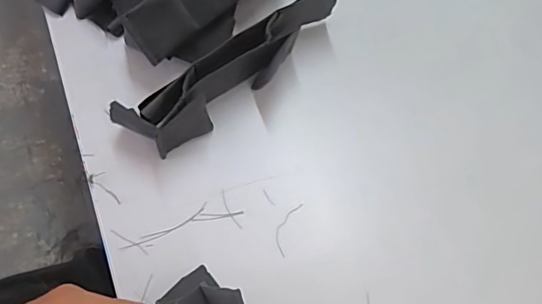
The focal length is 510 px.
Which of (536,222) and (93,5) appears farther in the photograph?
(93,5)

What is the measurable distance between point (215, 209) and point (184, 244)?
0.036 m

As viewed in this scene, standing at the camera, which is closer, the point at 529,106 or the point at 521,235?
the point at 521,235

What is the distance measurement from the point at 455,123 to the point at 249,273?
21.0 cm

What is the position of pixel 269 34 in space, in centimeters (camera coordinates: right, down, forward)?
(-0.3, -9.0, 40.3)

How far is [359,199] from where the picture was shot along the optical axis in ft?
1.313

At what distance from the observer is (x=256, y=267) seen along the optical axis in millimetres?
377

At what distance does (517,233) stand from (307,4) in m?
0.242

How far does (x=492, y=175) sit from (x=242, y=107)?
20.6 centimetres

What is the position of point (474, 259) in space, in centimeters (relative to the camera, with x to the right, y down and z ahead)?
(15.1, 8.2, 39.0)

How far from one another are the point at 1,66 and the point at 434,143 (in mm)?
1368

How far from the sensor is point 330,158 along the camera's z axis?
41.1 centimetres

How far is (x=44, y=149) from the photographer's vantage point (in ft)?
4.169

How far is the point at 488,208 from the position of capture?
0.406 metres

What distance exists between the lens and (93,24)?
1.517 feet

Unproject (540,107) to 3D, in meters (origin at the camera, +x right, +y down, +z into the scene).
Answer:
(0.218, -0.034, 0.441)

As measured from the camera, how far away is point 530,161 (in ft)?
1.397

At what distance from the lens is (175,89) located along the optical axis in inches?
15.07

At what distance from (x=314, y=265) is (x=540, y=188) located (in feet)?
0.625

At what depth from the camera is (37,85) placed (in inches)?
53.86

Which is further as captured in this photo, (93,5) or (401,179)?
(93,5)
